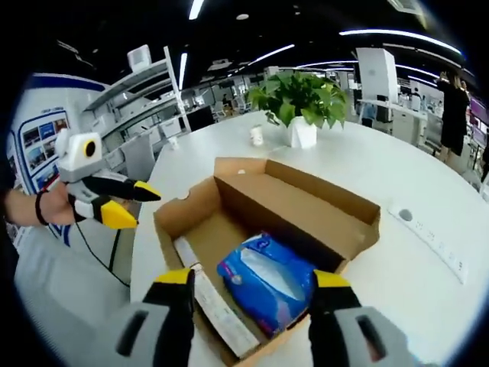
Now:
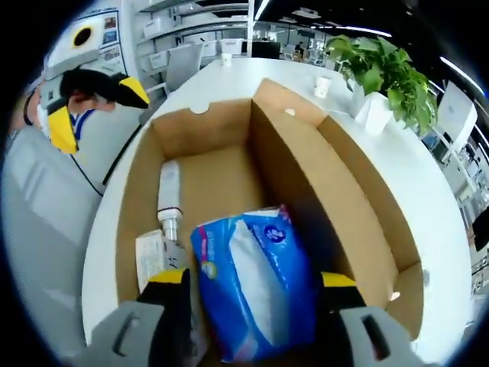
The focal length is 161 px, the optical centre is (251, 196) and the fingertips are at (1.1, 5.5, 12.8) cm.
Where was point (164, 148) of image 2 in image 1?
[170, 232]
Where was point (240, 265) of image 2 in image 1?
[253, 267]
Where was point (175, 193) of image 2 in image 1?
[192, 254]
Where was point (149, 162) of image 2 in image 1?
[167, 242]
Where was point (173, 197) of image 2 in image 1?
[193, 257]
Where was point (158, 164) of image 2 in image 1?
[171, 242]
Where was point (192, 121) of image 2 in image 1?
[182, 206]
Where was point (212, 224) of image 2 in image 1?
[227, 255]
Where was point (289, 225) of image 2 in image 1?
[269, 237]
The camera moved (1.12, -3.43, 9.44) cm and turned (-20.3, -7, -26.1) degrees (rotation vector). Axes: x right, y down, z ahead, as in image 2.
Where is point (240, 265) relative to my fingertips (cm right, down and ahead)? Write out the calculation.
Same point in image 1: (253, 267)
Lens distortion: small
Without the rotation = (253, 267) rotated by (20.3, 7, 26.1) degrees = (255, 206)
Parallax in y = 206 − 265 = -59 px
Pixels from centre = 206 − 196 = 10 px
Depth = (focal length × move down − pixels from centre × move ahead) ÷ parallax = (161 × (-3.43) − 10 × 9.44) ÷ (-59) = (-552.23 − 94.4) ÷ (-59) = -646.63 ÷ (-59) = 11.0 cm
Right of the camera ≈ -0.8 cm
Down from the camera ≈ 5.0 cm
Offset = (right, down, depth) − fingertips = (-0.8, 5.0, 11.0) − (1.1, 5.5, 12.8) = (-1.9, -0.5, -1.8) cm
Would closing now pinch that exact spot? yes
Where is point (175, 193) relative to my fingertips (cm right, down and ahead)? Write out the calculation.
Same point in image 1: (192, 254)
Lens distortion: too large to triangulate
Depth ≈ 18.2 cm
Right of the camera ≈ -9.4 cm
Down from the camera ≈ -0.4 cm
Offset = (right, down, depth) − fingertips = (-9.4, -0.4, 18.2) − (1.1, 5.5, 12.8) = (-10.5, -5.9, 5.4) cm
Would closing now pinch that exact spot? no
